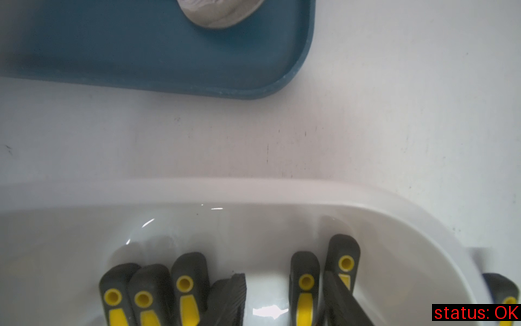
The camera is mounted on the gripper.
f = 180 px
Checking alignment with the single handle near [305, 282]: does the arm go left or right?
Right
